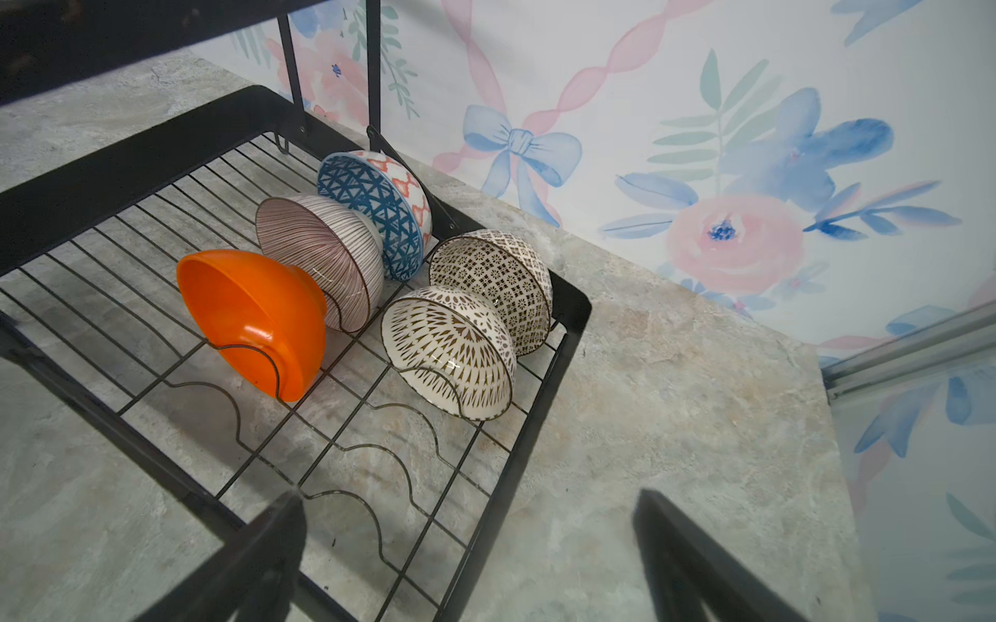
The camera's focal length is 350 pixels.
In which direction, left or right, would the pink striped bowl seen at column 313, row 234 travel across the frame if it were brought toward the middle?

Right.

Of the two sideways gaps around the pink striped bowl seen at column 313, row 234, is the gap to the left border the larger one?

No.

